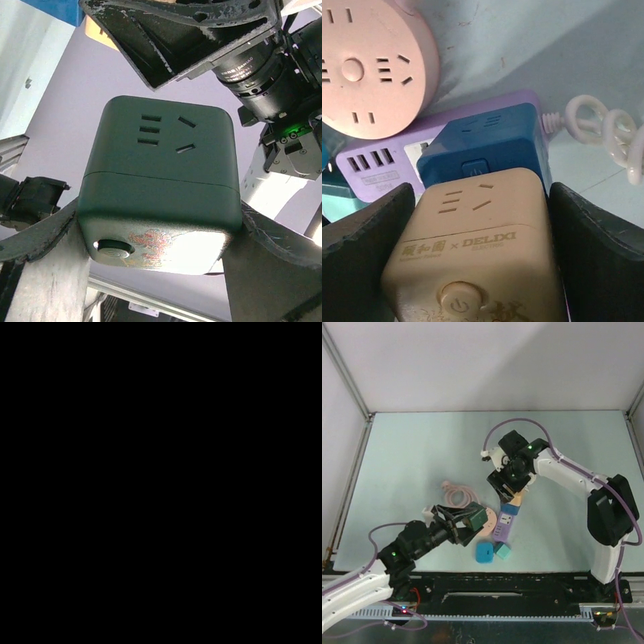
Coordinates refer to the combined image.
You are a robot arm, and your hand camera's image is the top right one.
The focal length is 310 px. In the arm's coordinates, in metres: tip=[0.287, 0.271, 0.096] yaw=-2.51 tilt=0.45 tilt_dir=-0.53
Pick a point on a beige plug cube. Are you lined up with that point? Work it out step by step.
Beige plug cube: at (476, 245)
Where the gripper would land: (479, 189)
Offset right in the picture ≈ 0.010 m
Offset up in the picture ≈ 0.015 m, after correcting for the viewing angle (in raw pixels, the point is below the landing spot)
Picture right, in the arm's axes = (cos(yaw), sin(yaw)) = (cos(-2.51), sin(-2.51)) = (-0.807, -0.590)
Picture up, in the arm's axes = (-sin(yaw), cos(yaw)) = (0.590, -0.807)
Move = offset right × picture right + offset up × picture up = 0.010 × (-0.807, -0.590) + 0.015 × (0.590, -0.807) = (0.001, -0.018) m
New position = tip + move = (0.287, 0.271) + (0.001, -0.018) = (0.288, 0.253) m
Length of the move = √(0.001² + (-0.018)²) = 0.018 m
Lined up (within 0.02 m)? 0.018 < 0.02, so yes
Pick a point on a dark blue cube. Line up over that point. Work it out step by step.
Dark blue cube: at (483, 141)
Where the gripper would land: (479, 189)
Offset right in the picture ≈ 0.001 m
Offset up in the picture ≈ 0.024 m
Picture right, in the arm's axes = (cos(yaw), sin(yaw)) = (cos(-2.51), sin(-2.51)) = (-0.807, -0.590)
Picture up, in the arm's axes = (-sin(yaw), cos(yaw)) = (0.590, -0.807)
Move = offset right × picture right + offset up × picture up = 0.001 × (-0.807, -0.590) + 0.024 × (0.590, -0.807) = (0.013, -0.020) m
New position = tip + move = (0.287, 0.271) + (0.013, -0.020) = (0.300, 0.251) m
Length of the move = √(0.013² + (-0.020)²) = 0.024 m
Lined up before moving (within 0.02 m)? 0.024 ≥ 0.02, so no
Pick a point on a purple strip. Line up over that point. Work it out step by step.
Purple strip: at (384, 159)
Where the gripper would land: (479, 189)
Offset right in the picture ≈ -0.085 m
Offset up in the picture ≈ -0.023 m, after correcting for the viewing angle (in raw pixels, the point is above the landing spot)
Picture right, in the arm's axes = (cos(yaw), sin(yaw)) = (cos(-2.51), sin(-2.51)) = (-0.807, -0.590)
Picture up, in the arm's axes = (-sin(yaw), cos(yaw)) = (0.590, -0.807)
Move = offset right × picture right + offset up × picture up = -0.085 × (-0.807, -0.590) + (-0.023) × (0.590, -0.807) = (0.055, 0.069) m
New position = tip + move = (0.287, 0.271) + (0.055, 0.069) = (0.342, 0.340) m
Length of the move = √(0.055² + 0.069²) = 0.088 m
Lined up before moving (within 0.02 m)? 0.088 ≥ 0.02, so no
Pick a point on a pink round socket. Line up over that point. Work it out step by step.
Pink round socket: at (360, 61)
Where the gripper would land: (479, 189)
Offset right in the picture ≈ -0.089 m
Offset up in the picture ≈ 0.049 m
Picture right, in the arm's axes = (cos(yaw), sin(yaw)) = (cos(-2.51), sin(-2.51)) = (-0.807, -0.590)
Picture up, in the arm's axes = (-sin(yaw), cos(yaw)) = (0.590, -0.807)
Move = offset right × picture right + offset up × picture up = -0.089 × (-0.807, -0.590) + 0.049 × (0.590, -0.807) = (0.101, 0.013) m
New position = tip + move = (0.287, 0.271) + (0.101, 0.013) = (0.388, 0.284) m
Length of the move = √(0.101² + 0.013²) = 0.102 m
Lined up before moving (within 0.02 m)? 0.102 ≥ 0.02, so no
